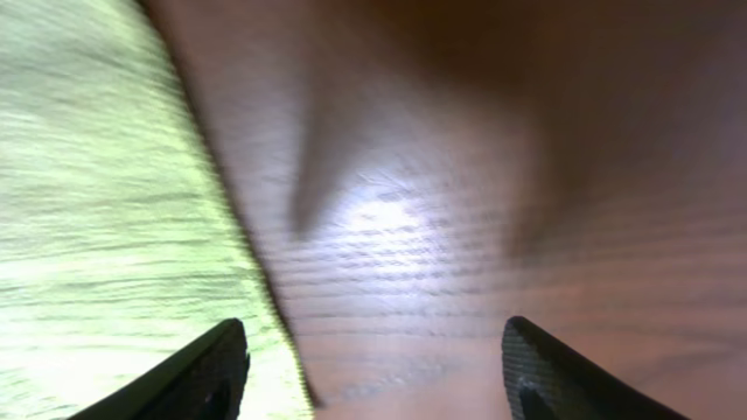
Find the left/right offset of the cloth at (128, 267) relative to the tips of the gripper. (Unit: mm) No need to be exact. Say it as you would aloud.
eighty-two millimetres left
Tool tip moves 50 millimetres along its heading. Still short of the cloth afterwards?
no
